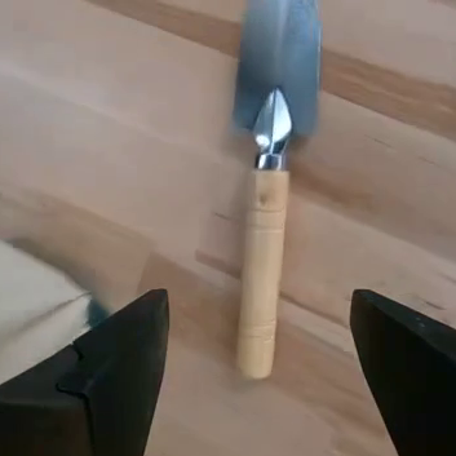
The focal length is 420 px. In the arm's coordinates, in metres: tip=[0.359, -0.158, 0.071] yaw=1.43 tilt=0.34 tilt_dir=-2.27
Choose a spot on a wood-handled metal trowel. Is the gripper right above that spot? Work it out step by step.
Wood-handled metal trowel: at (261, 246)
Spot straight below the gripper: (303, 243)
Error right in the picture ≈ -0.017 m
Error up in the picture ≈ 0.000 m
Picture right, in the arm's axes = (cos(yaw), sin(yaw)) = (cos(1.43), sin(1.43)) = (0.140, 0.990)
Picture up, in the arm's axes = (-sin(yaw), cos(yaw)) = (-0.990, 0.140)
Move = error right · picture right + error up · picture up = -0.017 · (0.140, 0.990) + 0.000 · (-0.990, 0.140) = (-0.002, -0.017) m
Goal = tip + move = (0.359, -0.158) + (-0.002, -0.017) = (0.357, -0.175) m
Length of the move = √((-0.002)² + (-0.017)²) = 0.017 m
Lined up (within 0.02 m)? 0.017 < 0.02, so yes
